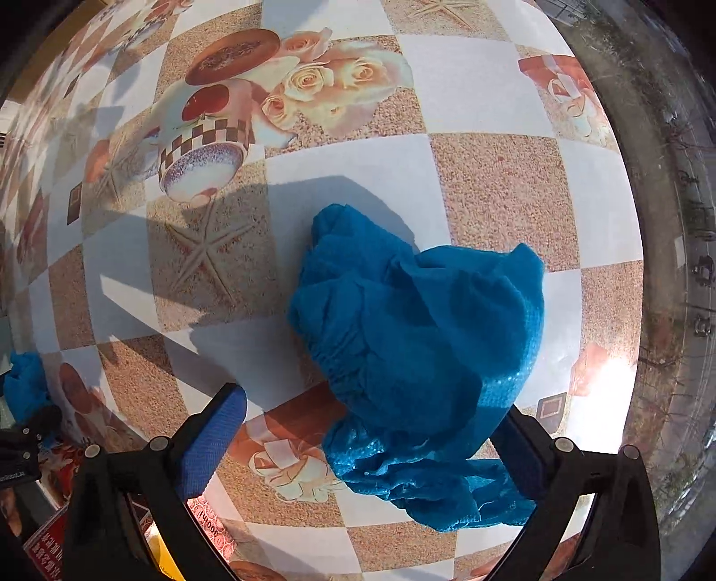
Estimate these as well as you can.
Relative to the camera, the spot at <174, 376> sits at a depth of 11 cm.
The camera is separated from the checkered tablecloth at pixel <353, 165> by 9 cm.
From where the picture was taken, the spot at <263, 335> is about 10 cm away.
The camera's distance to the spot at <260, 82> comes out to 9 cm.
